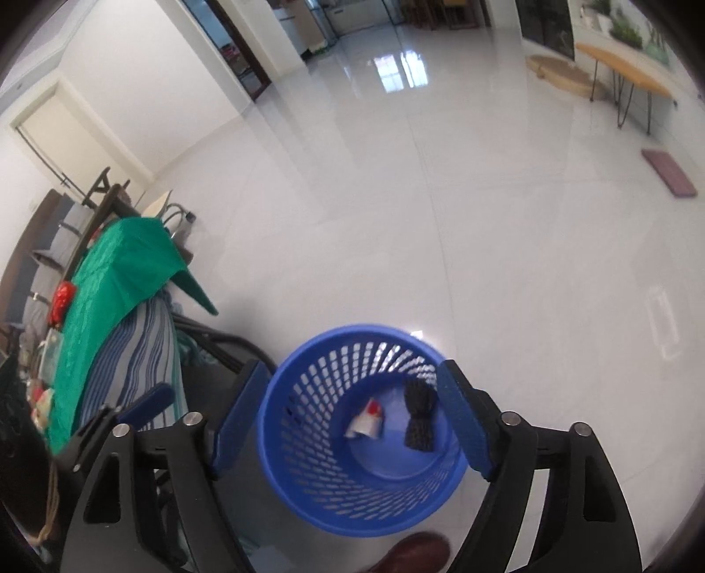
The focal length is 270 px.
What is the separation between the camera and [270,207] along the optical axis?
39.69 inches

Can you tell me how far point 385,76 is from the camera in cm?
141.7

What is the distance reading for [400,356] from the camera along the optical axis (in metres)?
0.372

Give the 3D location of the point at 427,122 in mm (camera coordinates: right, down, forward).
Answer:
(327, -704, 944)

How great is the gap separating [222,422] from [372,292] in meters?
0.592

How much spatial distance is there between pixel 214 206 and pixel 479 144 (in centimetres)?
123.9

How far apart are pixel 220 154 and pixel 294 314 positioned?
1671mm

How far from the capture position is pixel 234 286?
33.80 inches

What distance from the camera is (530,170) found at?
65.0 centimetres

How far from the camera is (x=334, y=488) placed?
0.324m

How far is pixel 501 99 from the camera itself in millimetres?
885

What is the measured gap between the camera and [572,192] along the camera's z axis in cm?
56.1

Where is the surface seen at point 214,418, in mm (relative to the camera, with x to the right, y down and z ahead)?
(-42, 40, 72)

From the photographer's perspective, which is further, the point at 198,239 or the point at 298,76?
the point at 298,76

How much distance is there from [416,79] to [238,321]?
63.70 inches

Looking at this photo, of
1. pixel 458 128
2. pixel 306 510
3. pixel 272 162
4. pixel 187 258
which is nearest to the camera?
pixel 306 510

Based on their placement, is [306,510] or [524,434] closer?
[524,434]
